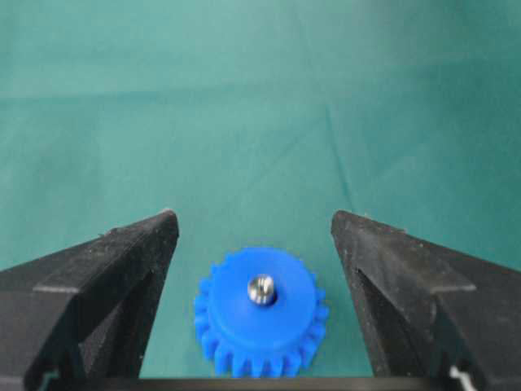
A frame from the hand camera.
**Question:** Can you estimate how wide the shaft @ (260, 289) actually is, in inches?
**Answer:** 0.5 in

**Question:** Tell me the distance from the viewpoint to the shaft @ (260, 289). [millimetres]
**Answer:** 237 mm

